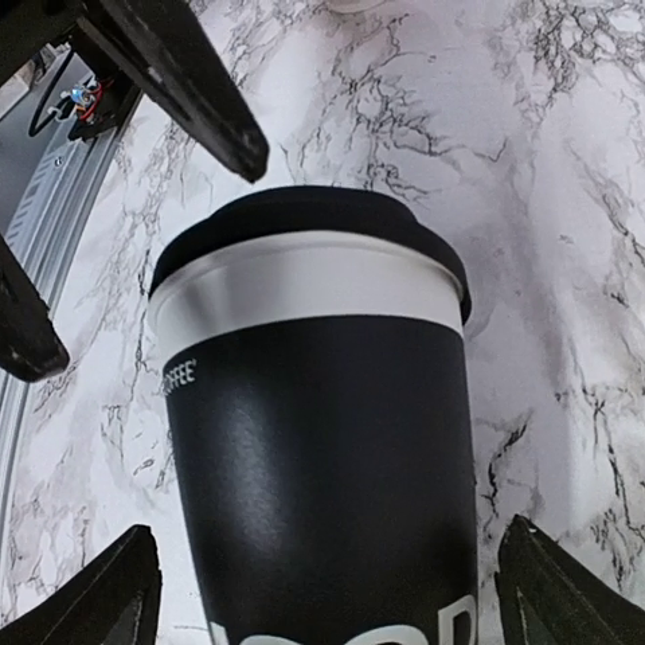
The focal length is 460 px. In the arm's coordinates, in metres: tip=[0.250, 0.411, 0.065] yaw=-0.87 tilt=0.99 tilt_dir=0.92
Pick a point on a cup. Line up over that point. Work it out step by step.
Cup: at (311, 308)
Spot straight below the gripper: (329, 554)
Gap right in the picture ≈ 0.008 m, after correcting for the viewing angle (in raw pixels, the point is left of the landing spot)
Gap up in the picture ≈ 0.043 m
Picture right, in the arm's axes = (cos(yaw), sin(yaw)) = (cos(-0.87), sin(-0.87)) = (0.645, -0.764)
Picture up, in the arm's axes = (-sin(yaw), cos(yaw)) = (0.764, 0.645)
Move = gap right · picture right + gap up · picture up = 0.008 · (0.645, -0.764) + 0.043 · (0.764, 0.645) = (0.038, 0.022) m
Goal = tip + move = (0.250, 0.411) + (0.038, 0.022) = (0.288, 0.433) m
Distance to move = √(0.038² + 0.022²) = 0.044 m
Lined up before moving (within 0.02 m)? 0.044 ≥ 0.02, so no
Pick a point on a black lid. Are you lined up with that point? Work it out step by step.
Black lid: at (292, 208)
Spot straight below the gripper: (329, 554)
Gap right in the picture ≈ 0.007 m, after correcting for the viewing angle (in raw pixels, the point is left of the landing spot)
Gap up in the picture ≈ 0.062 m
Picture right, in the arm's axes = (cos(yaw), sin(yaw)) = (cos(-0.87), sin(-0.87)) = (0.645, -0.764)
Picture up, in the arm's axes = (-sin(yaw), cos(yaw)) = (0.764, 0.645)
Move = gap right · picture right + gap up · picture up = 0.007 · (0.645, -0.764) + 0.062 · (0.764, 0.645) = (0.052, 0.035) m
Goal = tip + move = (0.250, 0.411) + (0.052, 0.035) = (0.302, 0.446) m
Distance to move = √(0.052² + 0.035²) = 0.063 m
Lined up (within 0.02 m)? 0.063 ≥ 0.02, so no
